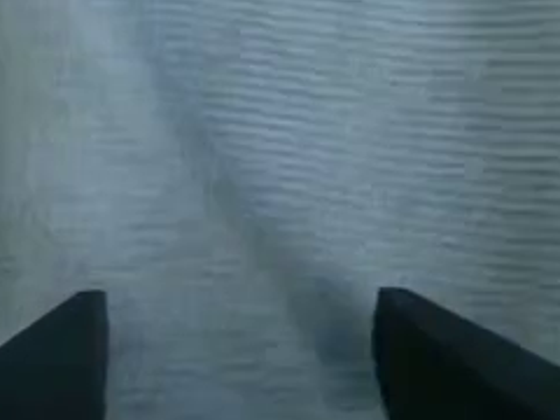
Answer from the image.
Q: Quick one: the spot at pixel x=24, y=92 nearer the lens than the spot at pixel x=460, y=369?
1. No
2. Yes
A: 1. No
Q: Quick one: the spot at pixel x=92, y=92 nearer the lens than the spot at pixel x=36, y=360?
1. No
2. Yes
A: 1. No
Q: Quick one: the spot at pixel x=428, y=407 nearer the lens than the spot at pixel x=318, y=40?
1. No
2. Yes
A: 2. Yes
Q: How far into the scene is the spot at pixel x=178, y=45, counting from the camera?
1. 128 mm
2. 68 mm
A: 1. 128 mm
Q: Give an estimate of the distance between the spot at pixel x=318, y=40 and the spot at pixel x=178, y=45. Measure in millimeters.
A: 24 mm
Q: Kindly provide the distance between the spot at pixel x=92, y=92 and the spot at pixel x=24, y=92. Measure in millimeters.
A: 12 mm
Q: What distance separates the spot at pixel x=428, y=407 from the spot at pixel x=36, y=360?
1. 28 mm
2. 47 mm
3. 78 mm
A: 2. 47 mm
